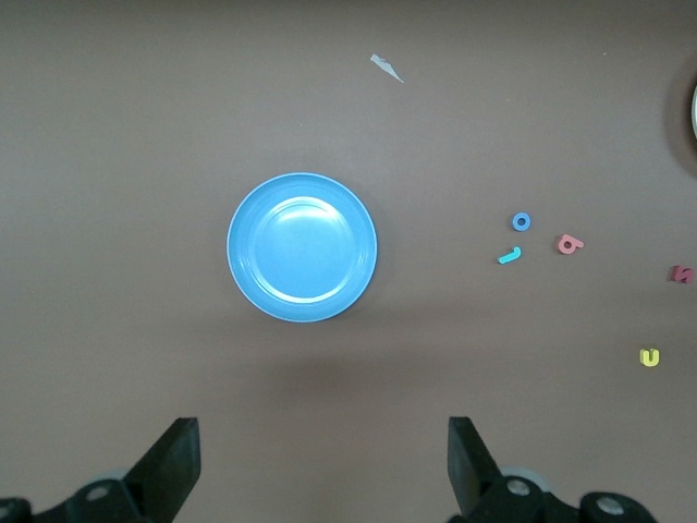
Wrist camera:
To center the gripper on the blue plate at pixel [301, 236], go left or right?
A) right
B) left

B

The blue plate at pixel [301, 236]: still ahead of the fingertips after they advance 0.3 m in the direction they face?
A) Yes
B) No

A

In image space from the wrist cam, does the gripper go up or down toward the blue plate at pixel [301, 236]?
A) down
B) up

B

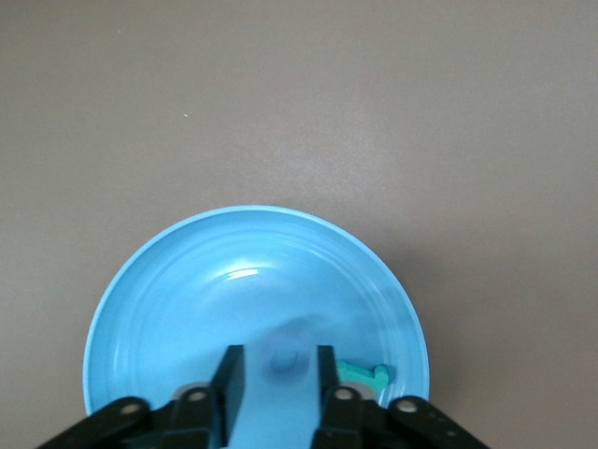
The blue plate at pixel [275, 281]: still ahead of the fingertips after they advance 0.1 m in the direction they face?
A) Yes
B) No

B

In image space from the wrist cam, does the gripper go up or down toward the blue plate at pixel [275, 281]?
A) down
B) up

B

